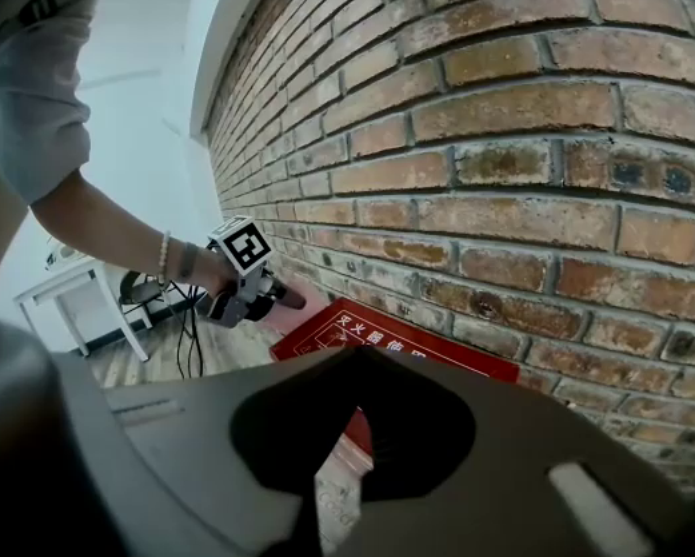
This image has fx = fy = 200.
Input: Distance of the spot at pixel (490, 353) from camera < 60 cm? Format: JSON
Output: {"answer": true}
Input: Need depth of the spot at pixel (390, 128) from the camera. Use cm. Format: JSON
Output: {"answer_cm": 23.4}
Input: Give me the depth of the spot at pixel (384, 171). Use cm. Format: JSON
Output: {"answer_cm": 27.3}
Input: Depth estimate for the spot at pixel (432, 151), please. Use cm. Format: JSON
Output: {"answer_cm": 20.8}
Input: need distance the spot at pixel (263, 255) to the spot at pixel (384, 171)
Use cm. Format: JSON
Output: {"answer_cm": 22.2}
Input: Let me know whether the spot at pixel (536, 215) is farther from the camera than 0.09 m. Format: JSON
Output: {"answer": true}
